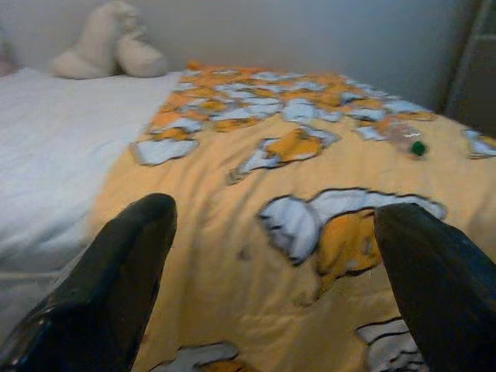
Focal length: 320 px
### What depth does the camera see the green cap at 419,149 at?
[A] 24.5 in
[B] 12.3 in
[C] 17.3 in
[A]

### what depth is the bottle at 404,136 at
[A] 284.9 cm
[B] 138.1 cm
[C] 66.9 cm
[C]

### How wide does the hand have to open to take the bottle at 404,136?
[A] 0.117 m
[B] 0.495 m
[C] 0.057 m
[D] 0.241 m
[C]

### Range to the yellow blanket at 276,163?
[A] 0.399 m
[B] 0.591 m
[B]

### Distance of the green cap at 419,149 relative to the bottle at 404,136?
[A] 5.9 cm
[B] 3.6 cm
[A]

